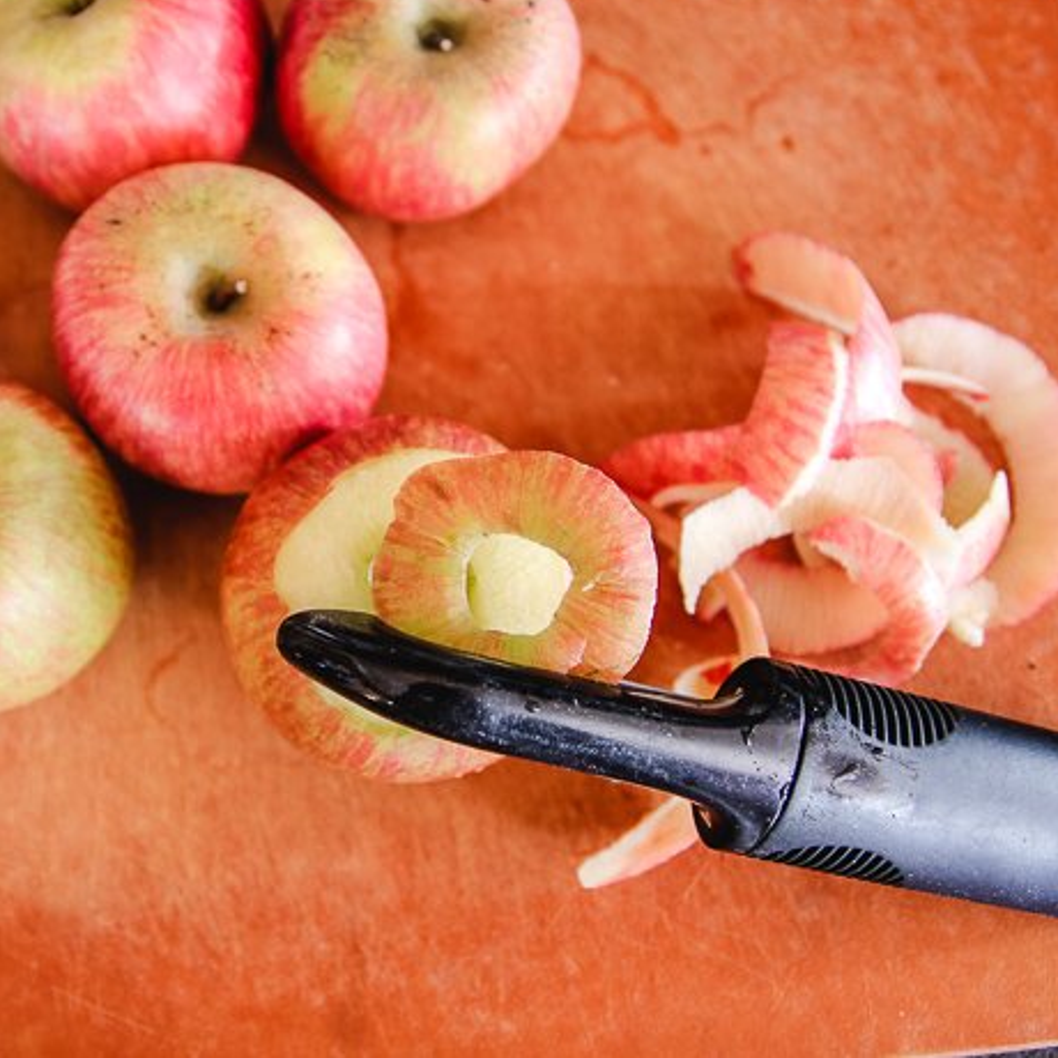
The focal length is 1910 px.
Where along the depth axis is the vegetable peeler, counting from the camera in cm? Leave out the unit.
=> 35.8
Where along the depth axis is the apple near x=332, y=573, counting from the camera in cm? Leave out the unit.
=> 38.3
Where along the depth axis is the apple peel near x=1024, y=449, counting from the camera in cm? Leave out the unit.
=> 43.7
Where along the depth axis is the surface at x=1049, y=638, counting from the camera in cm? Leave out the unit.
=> 43.2
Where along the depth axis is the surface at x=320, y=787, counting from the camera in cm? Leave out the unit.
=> 42.1
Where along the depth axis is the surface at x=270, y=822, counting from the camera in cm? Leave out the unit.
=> 41.9
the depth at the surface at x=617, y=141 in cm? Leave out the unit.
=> 46.6
